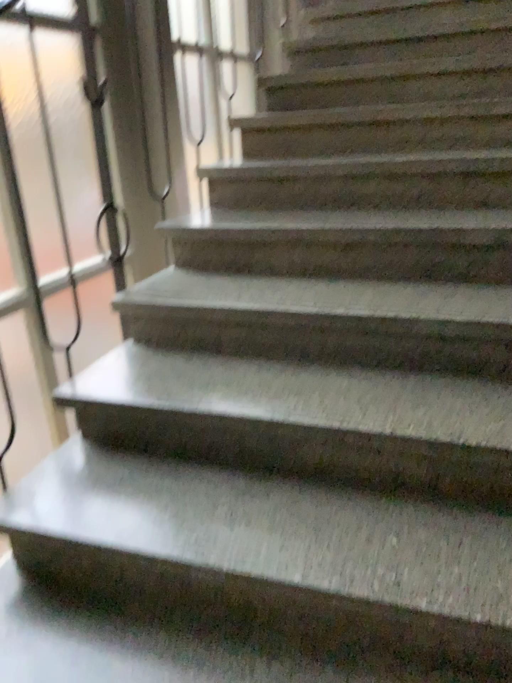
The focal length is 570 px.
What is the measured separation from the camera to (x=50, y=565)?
131 centimetres

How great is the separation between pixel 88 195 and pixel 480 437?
195cm

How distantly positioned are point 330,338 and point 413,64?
4.87ft

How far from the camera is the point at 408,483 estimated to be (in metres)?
1.28

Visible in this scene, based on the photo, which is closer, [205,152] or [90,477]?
[90,477]

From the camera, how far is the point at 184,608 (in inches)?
46.5

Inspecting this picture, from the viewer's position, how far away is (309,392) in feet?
4.57

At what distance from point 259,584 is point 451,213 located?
123 centimetres

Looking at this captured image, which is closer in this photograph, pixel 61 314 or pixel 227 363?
pixel 227 363

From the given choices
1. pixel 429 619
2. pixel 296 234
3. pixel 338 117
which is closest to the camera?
pixel 429 619

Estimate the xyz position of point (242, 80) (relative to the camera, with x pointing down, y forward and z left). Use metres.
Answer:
(-1.30, 2.93, 0.06)

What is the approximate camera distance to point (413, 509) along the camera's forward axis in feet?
3.96

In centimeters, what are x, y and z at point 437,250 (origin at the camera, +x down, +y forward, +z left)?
(-24, 166, -53)

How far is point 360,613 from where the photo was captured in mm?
1077

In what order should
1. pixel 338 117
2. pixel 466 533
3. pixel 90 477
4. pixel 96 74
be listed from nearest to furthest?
pixel 466 533 < pixel 90 477 < pixel 338 117 < pixel 96 74

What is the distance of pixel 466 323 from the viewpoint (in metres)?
1.40

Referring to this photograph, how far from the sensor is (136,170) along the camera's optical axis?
2453 mm

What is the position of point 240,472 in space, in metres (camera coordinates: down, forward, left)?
(0.33, 1.37, 0.04)

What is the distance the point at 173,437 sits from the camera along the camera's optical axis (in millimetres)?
1464

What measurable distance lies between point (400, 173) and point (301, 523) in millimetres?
1264

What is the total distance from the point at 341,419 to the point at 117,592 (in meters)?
0.62

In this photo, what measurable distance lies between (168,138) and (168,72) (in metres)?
0.26

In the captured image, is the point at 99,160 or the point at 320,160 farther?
the point at 99,160
